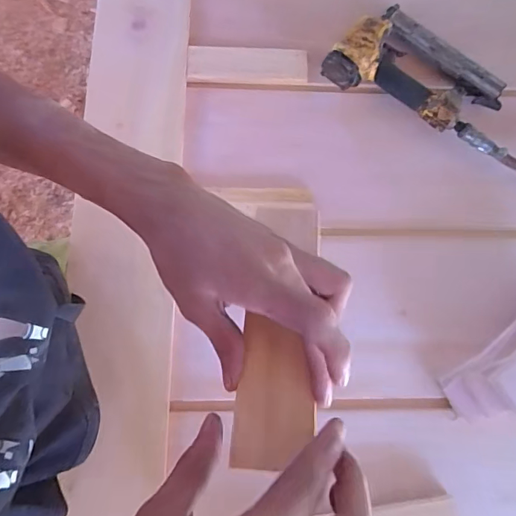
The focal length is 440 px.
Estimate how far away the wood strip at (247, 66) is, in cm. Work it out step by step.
Endpoints: (187, 64), (308, 68)
Actual span ≈ 17.8 cm
Span in the image = √((308 - 187)² + (68 - 64)²) = 121 px
Distance = focal length · actual span / span in the image = 440 · 17.8 / 121 = 64.7 cm
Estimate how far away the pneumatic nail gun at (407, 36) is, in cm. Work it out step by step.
Endpoints: (366, 17), (496, 110)
Actual span ≈ 23.0 cm
Span in the image = √((496 - 366)² + (110 - 17)²) = 160 px
Distance = focal length · actual span / span in the image = 440 · 23.0 / 160 = 63.2 cm
